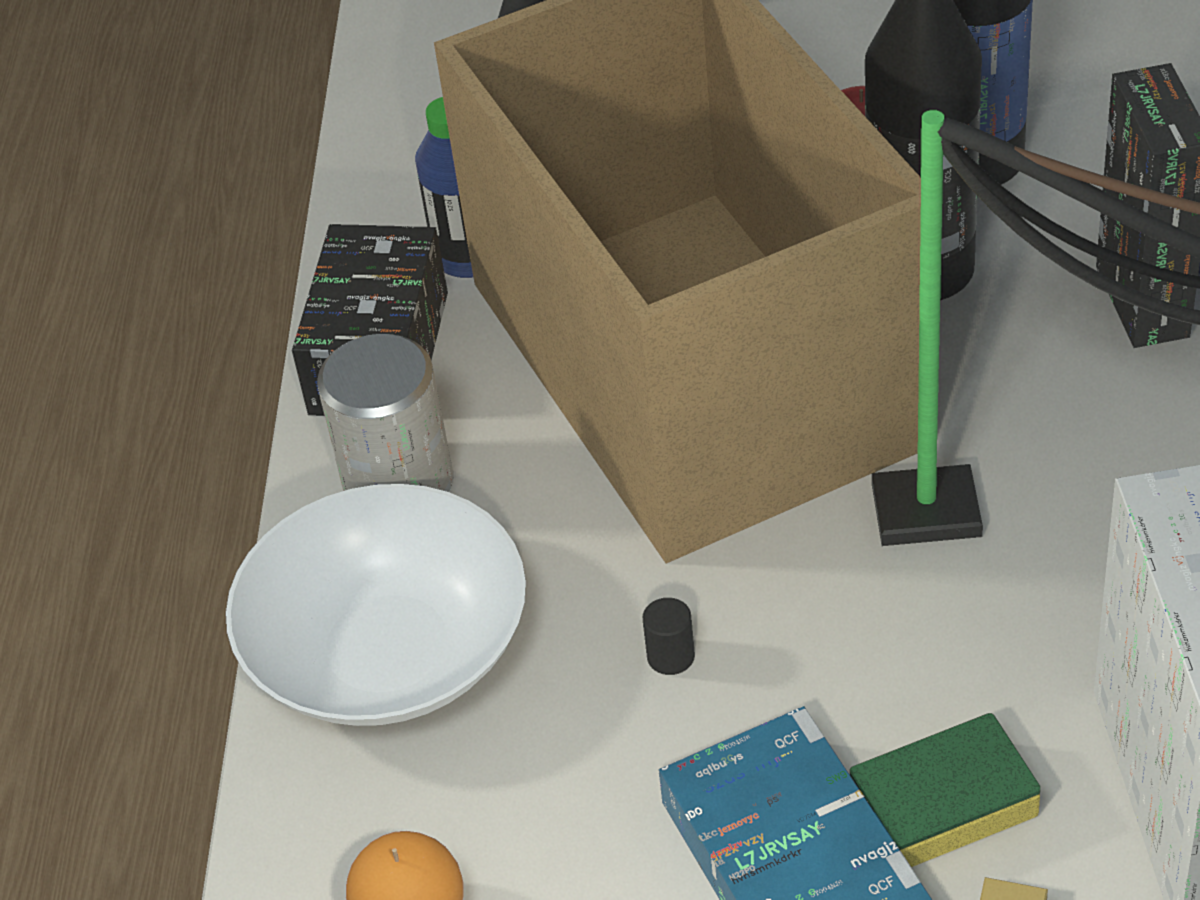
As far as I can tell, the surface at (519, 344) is 1.7m from the camera.
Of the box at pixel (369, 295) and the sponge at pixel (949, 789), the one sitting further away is the box.
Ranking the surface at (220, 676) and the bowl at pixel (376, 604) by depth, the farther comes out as the surface at (220, 676).
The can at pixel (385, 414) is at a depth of 1.6m.
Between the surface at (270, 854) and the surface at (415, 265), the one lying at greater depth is the surface at (415, 265).
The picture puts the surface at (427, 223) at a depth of 1.8m.
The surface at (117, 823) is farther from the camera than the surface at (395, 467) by 0.8m.
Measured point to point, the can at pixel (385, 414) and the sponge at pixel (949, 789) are 0.4m apart.
